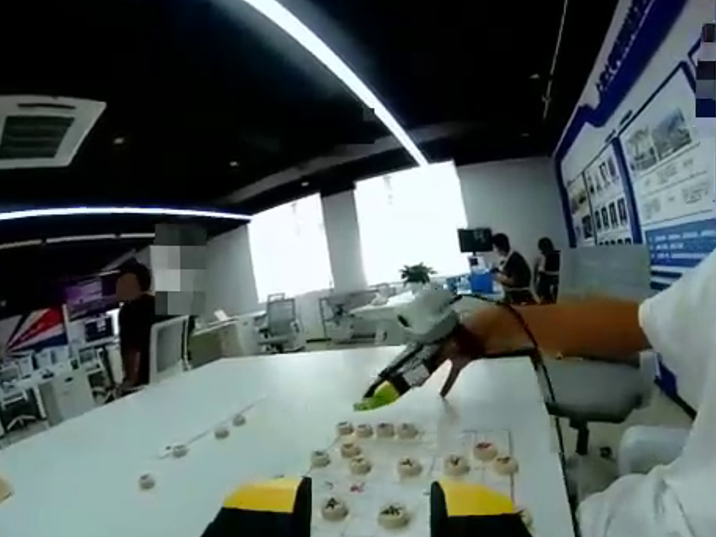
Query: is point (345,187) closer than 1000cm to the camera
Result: Yes.
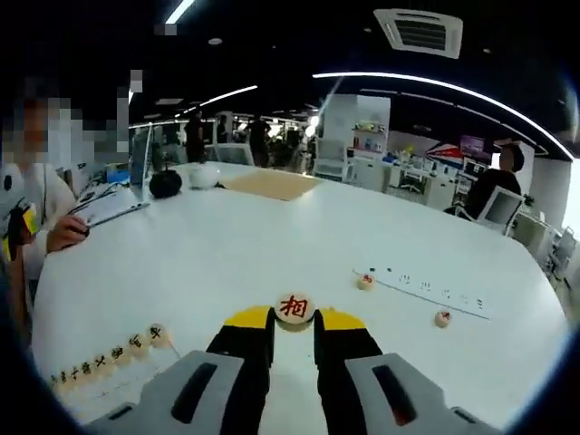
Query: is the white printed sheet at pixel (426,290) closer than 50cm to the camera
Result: Yes.
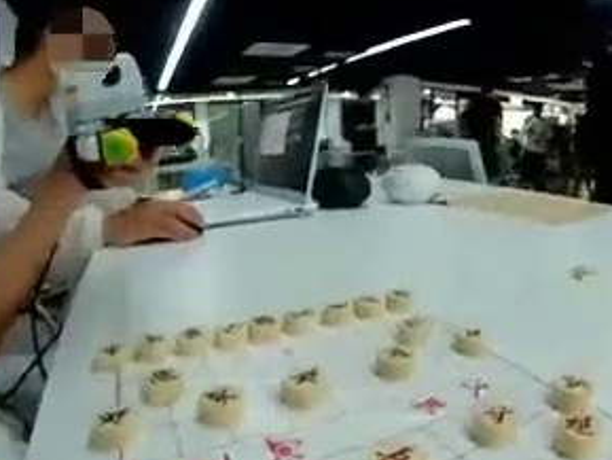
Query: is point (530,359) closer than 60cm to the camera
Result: Yes.
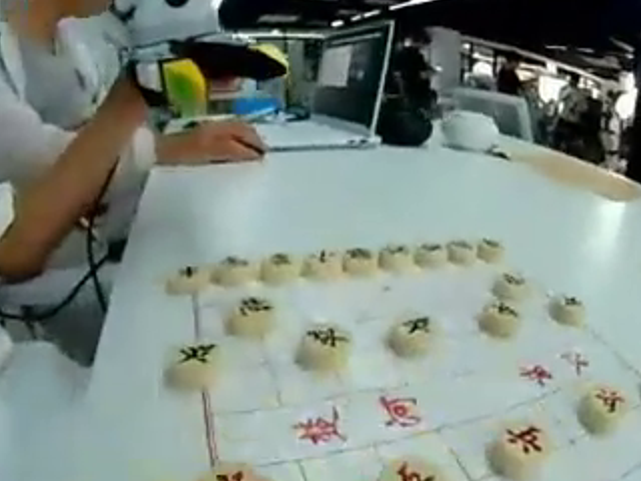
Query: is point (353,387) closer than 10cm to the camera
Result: No.
